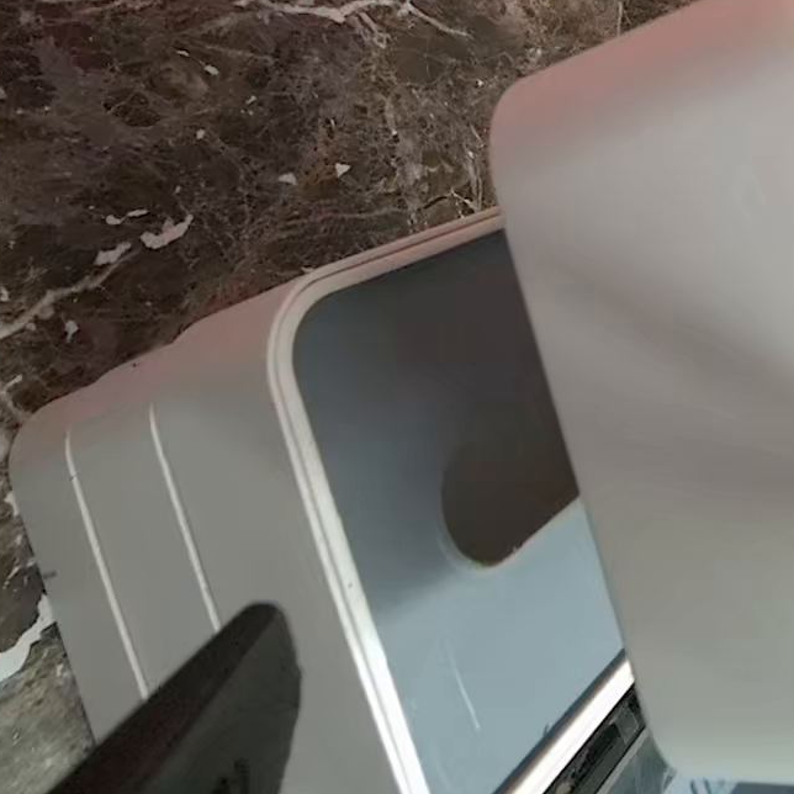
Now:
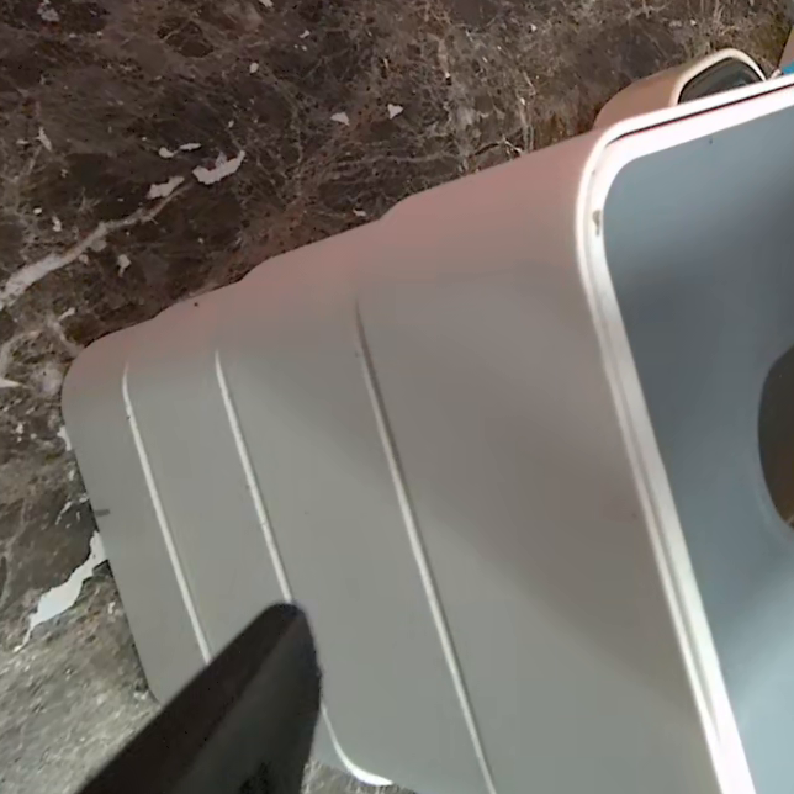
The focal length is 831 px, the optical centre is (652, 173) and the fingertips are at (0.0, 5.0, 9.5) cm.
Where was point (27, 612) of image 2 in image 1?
out of view
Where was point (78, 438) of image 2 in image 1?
[25, 502]
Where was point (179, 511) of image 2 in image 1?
[118, 562]
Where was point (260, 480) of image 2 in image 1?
[193, 529]
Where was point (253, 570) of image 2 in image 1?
[190, 617]
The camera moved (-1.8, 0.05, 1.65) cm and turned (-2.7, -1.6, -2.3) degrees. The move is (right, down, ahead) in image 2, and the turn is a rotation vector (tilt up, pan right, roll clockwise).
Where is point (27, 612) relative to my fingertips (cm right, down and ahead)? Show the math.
Same point in image 1: out of view, so can't triangulate
Depth by eye ~ 24.8 cm
Right of the camera ~ -18.7 cm
Down from the camera ~ 12.3 cm
Offset = (right, down, depth) - fingertips = (-18.7, 12.3, 24.8) - (0.0, 5.0, 9.5) = (-18.7, 7.3, 15.3) cm
Between the fingers? no
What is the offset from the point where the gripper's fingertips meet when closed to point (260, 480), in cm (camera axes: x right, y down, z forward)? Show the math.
Same point in image 1: (193, 529)
Lens distortion: small
Without the rotation = (193, 529) rotated by (2.7, 1.6, 2.3) degrees = (218, 461)
Parallax in x = 218 - 260 = -42 px
Pixels from centre = 218 - 652 = -434 px
Depth = (focal length * move right - pixels from centre * move ahead) / parallax = (831 * (-1.8) - (-434) * 1.65) / (-42) = (-1495.8 - (-716.1)) / (-42) = -779.7 / (-42) = 18.6 cm
Right of the camera ~ -8.8 cm
Down from the camera ~ 6.5 cm
Offset = (right, down, depth) - fingertips = (-8.8, 6.5, 18.6) - (0.0, 5.0, 9.5) = (-8.8, 1.5, 9.1) cm
Between the fingers? no
